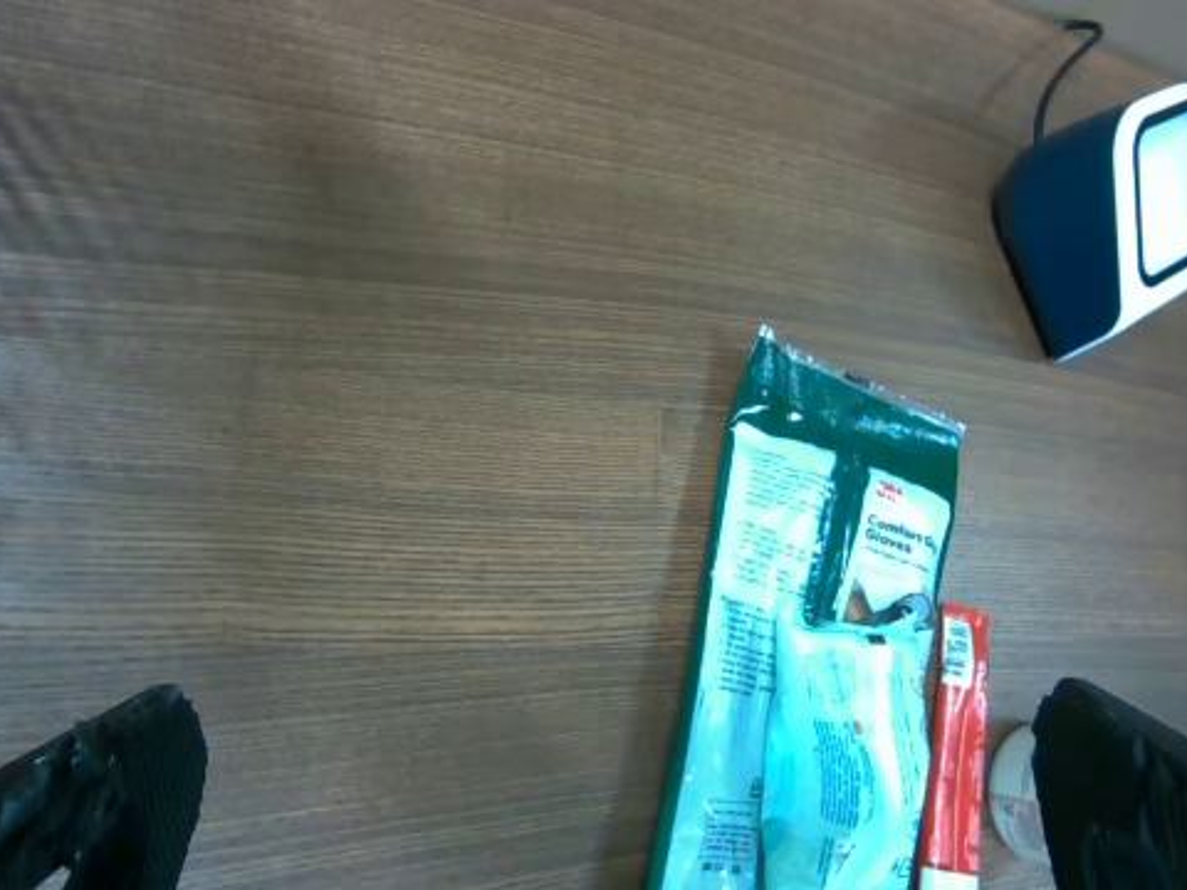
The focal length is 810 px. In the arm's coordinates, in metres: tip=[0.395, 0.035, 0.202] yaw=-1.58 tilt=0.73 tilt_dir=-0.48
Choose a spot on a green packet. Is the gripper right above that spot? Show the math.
Green packet: at (797, 775)
Going straight down, the gripper lands at: (389, 637)
Offset right in the image ≈ 0.155 m
Offset up in the image ≈ -0.054 m
Image right, in the arm's axes = (cos(yaw), sin(yaw)) = (cos(-1.58), sin(-1.58)) = (-0.009, -1.000)
Image up, in the arm's axes = (-sin(yaw), cos(yaw)) = (1.000, -0.009)
Move = offset right × image right + offset up × image up = 0.155 × (-0.009, -1.000) + (-0.054) × (1.000, -0.009) = (-0.055, -0.155) m
Goal = tip + move = (0.395, 0.035) + (-0.055, -0.155) = (0.340, -0.120) m
Distance to move = √((-0.055)² + (-0.155)²) = 0.164 m
Lined up (within 0.02 m)? 0.164 ≥ 0.02, so no
